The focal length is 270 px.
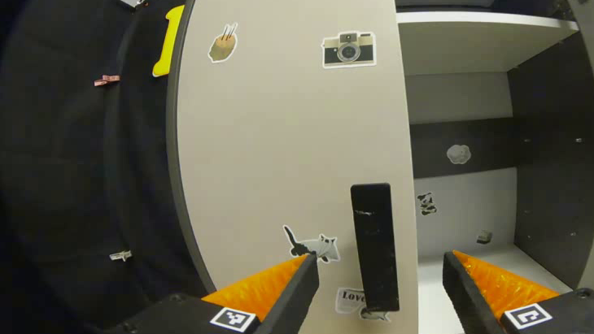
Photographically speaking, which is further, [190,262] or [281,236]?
[190,262]

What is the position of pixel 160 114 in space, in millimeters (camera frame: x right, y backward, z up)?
(-468, -774, 173)

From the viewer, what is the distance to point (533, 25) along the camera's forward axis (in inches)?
6.35

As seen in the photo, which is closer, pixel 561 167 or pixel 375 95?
pixel 375 95

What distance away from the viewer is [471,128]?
1.413ft

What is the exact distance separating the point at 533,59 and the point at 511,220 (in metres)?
0.397

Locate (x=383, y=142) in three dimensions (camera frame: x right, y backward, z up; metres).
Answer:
(0.073, -0.212, 0.023)

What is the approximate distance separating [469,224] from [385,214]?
0.420m

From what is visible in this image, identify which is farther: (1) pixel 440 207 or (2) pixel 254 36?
(1) pixel 440 207

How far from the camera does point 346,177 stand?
227 mm

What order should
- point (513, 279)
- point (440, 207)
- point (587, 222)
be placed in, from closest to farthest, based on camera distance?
point (513, 279)
point (587, 222)
point (440, 207)

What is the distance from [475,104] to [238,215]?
48.6 cm

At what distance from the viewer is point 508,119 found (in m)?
0.392

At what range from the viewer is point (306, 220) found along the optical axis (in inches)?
9.69

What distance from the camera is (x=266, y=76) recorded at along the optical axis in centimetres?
24.2

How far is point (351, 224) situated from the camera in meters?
0.232

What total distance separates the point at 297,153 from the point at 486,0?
53.1 cm

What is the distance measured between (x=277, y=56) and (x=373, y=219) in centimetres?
19.1

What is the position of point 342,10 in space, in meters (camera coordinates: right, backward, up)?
(0.034, -0.209, 0.173)

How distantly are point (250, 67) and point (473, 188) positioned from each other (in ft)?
1.605

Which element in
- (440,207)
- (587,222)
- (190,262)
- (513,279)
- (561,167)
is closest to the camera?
(513,279)

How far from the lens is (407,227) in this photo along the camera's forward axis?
8.37 inches

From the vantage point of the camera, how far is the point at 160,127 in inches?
30.66
